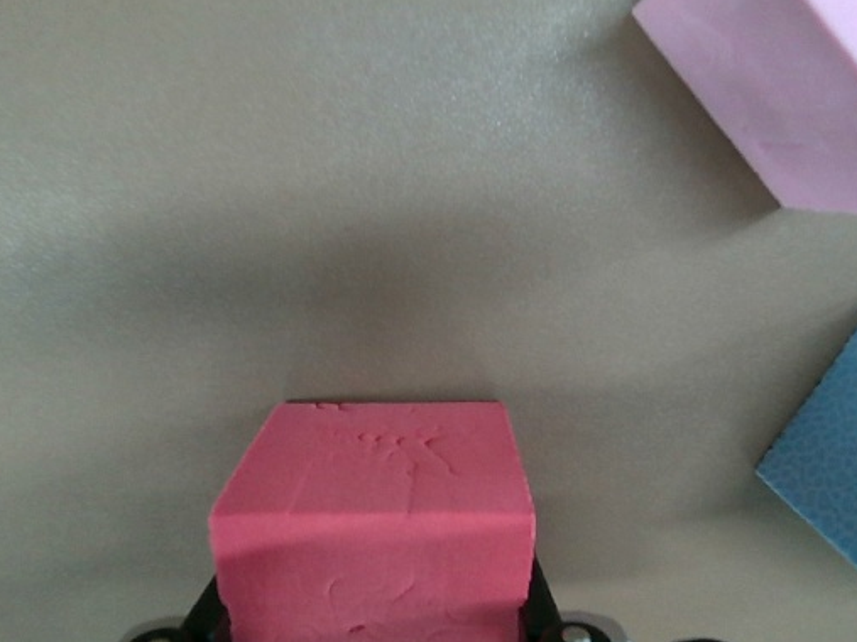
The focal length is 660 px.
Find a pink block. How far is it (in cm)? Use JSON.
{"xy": [374, 524], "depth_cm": 12.1}
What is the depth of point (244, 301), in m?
0.17
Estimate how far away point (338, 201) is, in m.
0.16
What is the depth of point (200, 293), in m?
0.17
